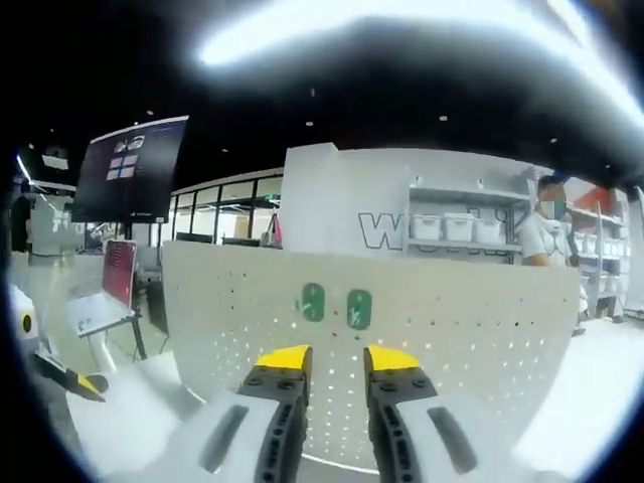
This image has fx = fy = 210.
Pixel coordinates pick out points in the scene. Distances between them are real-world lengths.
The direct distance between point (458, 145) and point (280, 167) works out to 3.0m.
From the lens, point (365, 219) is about 2.7m away.
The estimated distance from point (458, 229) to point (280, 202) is 2.3m.
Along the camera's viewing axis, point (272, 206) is 3.8m out.
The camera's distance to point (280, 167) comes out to 3.6m.
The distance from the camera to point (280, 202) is 2.9m.
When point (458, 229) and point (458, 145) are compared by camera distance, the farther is point (458, 145).
